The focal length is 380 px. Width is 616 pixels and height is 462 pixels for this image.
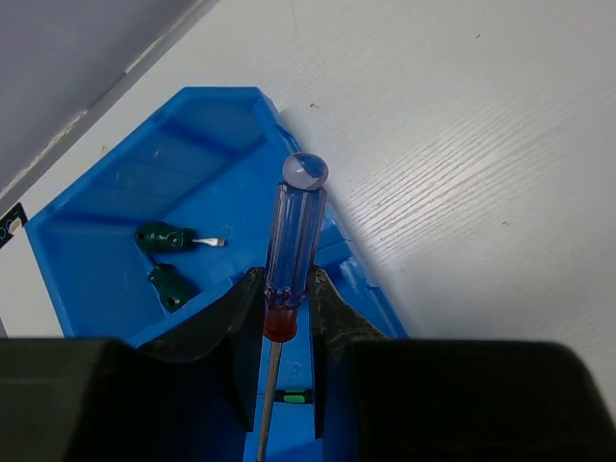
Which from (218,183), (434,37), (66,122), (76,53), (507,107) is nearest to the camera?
(507,107)

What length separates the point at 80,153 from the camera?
472mm

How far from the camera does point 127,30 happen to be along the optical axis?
42.5cm

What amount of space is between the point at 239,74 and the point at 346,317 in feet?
1.19

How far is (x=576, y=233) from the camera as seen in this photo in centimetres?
28.3

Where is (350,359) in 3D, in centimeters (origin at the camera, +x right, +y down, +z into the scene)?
(0.4, 1.1, 3.4)

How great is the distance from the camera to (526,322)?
29.3 cm

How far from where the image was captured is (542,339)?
0.29 meters

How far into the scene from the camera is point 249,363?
0.228ft

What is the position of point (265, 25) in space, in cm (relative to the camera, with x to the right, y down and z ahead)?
(-3.7, -21.5, 38.5)

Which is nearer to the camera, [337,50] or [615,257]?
[615,257]

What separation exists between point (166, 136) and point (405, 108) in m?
0.21

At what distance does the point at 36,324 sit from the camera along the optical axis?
487 millimetres

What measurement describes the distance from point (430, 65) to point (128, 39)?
1.120 ft

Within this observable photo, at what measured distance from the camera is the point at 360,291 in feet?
0.93

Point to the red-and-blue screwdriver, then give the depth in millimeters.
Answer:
(295, 225), 120 millimeters

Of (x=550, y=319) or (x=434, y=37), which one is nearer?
(x=550, y=319)

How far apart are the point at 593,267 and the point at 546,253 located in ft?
0.10
